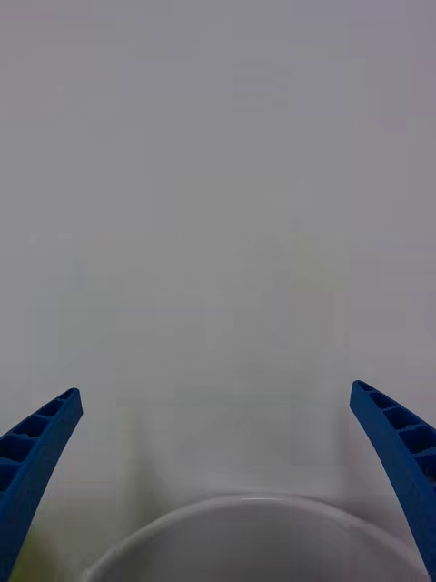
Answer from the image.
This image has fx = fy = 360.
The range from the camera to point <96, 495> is 205 mm.
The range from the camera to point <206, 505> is 195 mm.
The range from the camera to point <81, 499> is 207 mm.
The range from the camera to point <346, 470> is 189 mm.
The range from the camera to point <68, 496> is 207 mm.
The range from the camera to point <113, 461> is 203 mm.
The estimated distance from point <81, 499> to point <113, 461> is 32 mm.
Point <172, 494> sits 198 mm from the camera.
